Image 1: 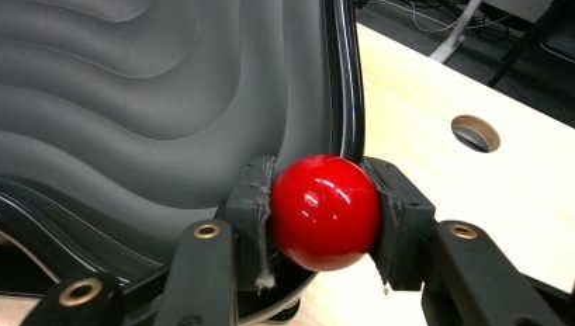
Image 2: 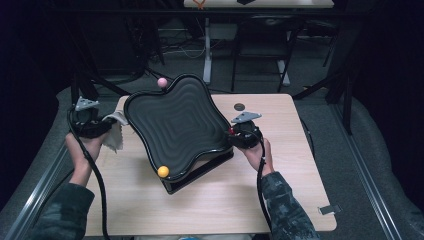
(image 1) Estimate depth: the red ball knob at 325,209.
3.2 inches.
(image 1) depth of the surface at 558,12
34.3 inches.
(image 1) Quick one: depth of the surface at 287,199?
3.4 inches.
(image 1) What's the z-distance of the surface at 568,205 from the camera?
10.5 inches.
